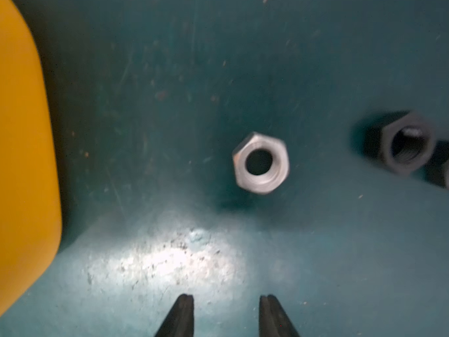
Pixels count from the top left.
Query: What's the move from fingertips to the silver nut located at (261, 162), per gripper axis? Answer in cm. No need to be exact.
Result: right by 2 cm, up by 5 cm, forward by 4 cm
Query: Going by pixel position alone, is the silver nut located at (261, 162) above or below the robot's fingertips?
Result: above
